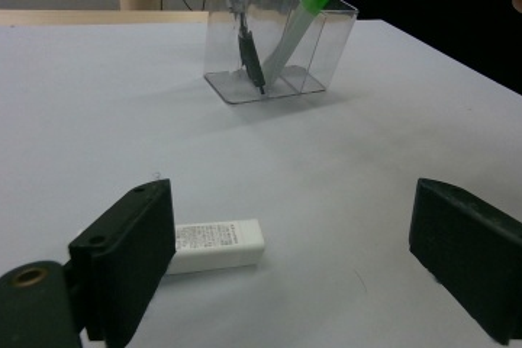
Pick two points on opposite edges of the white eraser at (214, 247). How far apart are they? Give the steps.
True size ≈ 2.4 cm
Endpoints: (211, 222), (217, 268)
Size in pixels = √((217 − 211)² + (268 − 222)²) = 46 px
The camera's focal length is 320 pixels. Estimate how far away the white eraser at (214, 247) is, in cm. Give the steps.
Distance from the camera = focal length × true size / size in pixels = 320 × 2.4 / 46 = 16.7 cm
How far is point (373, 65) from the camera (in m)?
0.44
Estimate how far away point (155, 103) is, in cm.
26.5
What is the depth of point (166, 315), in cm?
14.7
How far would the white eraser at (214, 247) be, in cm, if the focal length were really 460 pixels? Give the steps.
Distance from the camera = focal length × true size / size in pixels = 460 × 2.4 / 46 = 24.0 cm
